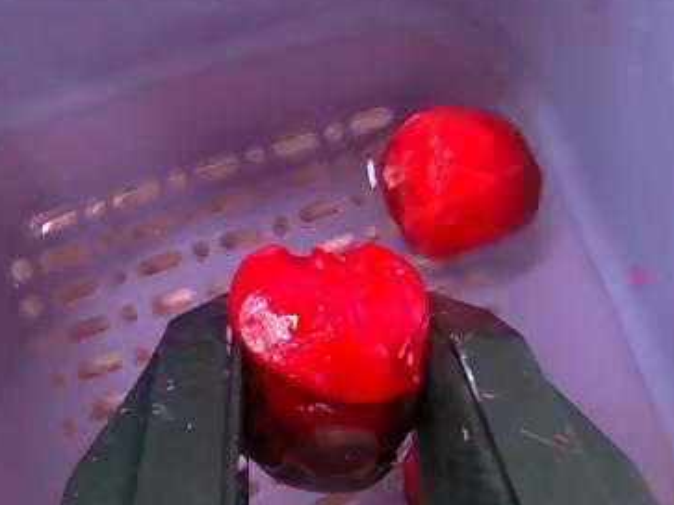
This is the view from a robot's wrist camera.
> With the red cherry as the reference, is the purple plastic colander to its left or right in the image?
left
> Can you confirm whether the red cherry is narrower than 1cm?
no
